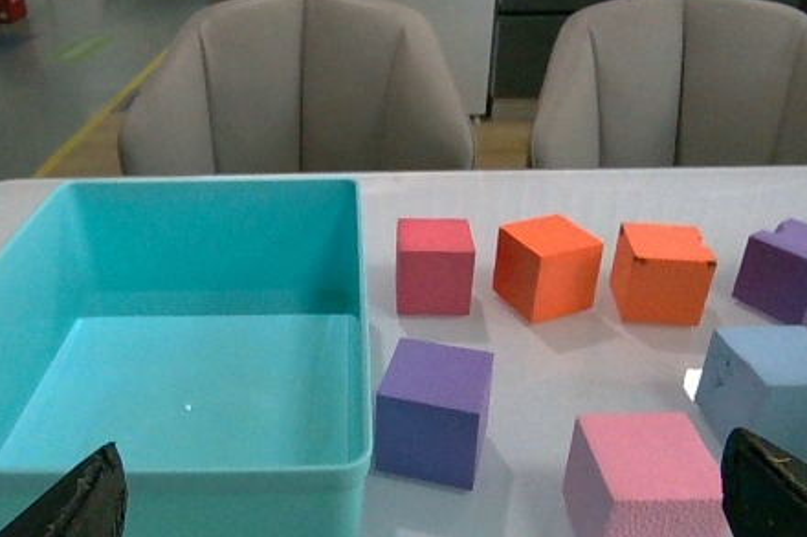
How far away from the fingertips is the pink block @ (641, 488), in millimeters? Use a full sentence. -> Measured at the fingertips, my distance to the pink block @ (641, 488) is 288 mm.
